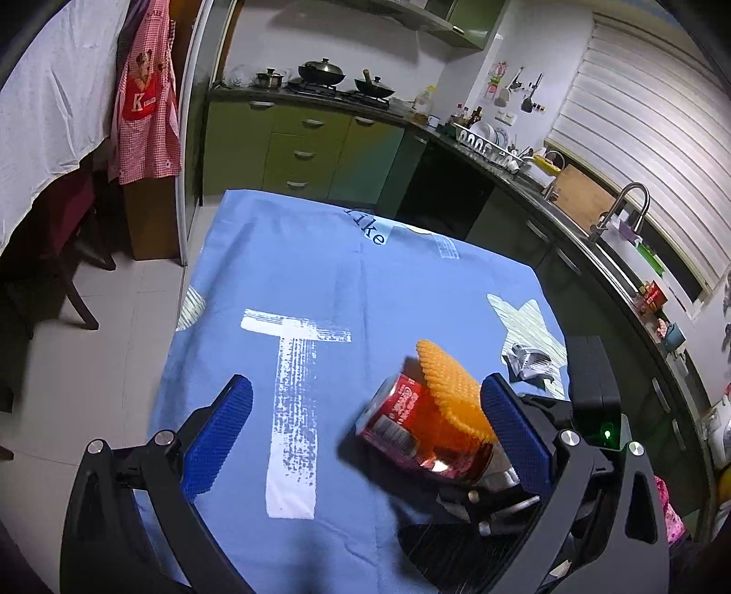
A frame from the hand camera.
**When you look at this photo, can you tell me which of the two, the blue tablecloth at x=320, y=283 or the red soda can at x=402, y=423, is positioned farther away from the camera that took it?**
The blue tablecloth is deeper.

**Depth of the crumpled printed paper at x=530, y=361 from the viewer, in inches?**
It's 13 inches away.

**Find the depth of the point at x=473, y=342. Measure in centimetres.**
37 centimetres or so.

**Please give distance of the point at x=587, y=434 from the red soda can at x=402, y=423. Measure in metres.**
Estimated: 0.14 metres.

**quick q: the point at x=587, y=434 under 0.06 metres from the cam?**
no

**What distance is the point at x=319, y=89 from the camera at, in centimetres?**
The camera is 146 centimetres from the point at x=319, y=89.

